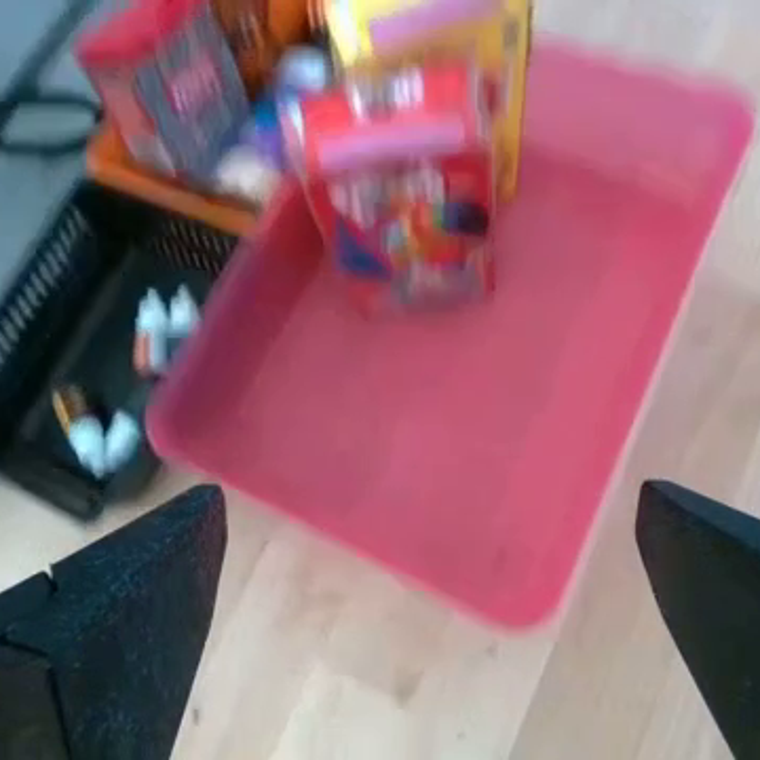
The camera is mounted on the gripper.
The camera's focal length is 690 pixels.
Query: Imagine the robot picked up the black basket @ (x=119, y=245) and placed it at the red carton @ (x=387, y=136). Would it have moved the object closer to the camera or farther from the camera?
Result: Closer.
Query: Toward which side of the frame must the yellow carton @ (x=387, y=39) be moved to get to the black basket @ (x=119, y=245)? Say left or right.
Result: Left.
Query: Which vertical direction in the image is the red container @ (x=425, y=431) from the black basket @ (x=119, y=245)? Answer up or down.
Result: Down.
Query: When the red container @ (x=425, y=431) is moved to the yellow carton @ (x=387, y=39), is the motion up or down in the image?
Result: Up.
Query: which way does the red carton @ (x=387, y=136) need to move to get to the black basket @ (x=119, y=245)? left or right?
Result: Left.
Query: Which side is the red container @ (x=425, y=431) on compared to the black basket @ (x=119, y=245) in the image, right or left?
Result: Right.
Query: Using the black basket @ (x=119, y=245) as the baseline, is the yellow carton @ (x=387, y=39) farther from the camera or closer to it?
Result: Closer.
